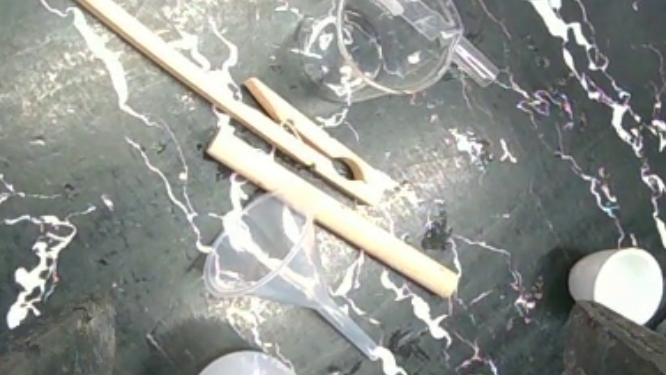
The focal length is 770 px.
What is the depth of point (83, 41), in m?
0.353
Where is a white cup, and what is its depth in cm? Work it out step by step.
Position in the image: (613, 275)
Endpoints: (577, 264), (662, 294)
Span in pixels = sqrt((662 - 577)^2 + (294 - 264)^2) = 90 px
Actual span ≈ 4.9 cm
Depth = focal length * actual span / span in pixels = 770 * 4.9 / 90 = 41.9 cm
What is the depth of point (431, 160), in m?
0.419
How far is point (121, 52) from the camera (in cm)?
35.9
